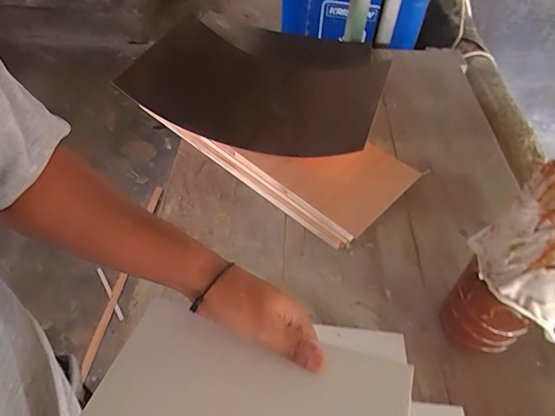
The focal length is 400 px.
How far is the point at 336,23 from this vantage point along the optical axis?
1339 mm

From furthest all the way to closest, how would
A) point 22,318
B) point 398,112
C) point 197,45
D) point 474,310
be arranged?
point 398,112
point 197,45
point 474,310
point 22,318

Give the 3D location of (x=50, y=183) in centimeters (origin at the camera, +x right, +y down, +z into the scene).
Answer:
(-20.1, -2.2, 35.7)

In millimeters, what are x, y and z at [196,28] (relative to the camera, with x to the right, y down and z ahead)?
(-153, -339, 758)

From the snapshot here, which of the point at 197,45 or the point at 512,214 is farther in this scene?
the point at 197,45

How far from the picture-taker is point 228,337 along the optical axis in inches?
14.33

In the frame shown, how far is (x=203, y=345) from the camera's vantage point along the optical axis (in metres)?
0.36

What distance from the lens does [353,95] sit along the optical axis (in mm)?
671

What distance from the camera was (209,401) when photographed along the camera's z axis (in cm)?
35.1

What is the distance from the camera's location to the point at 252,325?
1.040 ft

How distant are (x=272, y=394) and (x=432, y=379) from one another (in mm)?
239

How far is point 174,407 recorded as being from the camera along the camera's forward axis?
0.35 meters

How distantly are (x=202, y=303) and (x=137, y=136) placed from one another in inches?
71.28

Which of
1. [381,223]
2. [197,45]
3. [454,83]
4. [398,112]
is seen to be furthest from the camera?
[454,83]

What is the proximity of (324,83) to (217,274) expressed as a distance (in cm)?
49.3

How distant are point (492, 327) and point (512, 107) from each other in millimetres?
1059

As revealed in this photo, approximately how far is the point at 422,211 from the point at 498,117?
0.78m

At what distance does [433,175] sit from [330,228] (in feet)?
0.90

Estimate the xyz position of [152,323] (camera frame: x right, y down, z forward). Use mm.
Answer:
(-113, 104, 365)

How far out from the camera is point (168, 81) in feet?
2.14

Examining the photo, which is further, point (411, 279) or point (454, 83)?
point (454, 83)

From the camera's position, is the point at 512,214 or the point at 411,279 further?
the point at 411,279

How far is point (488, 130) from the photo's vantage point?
31.10 inches
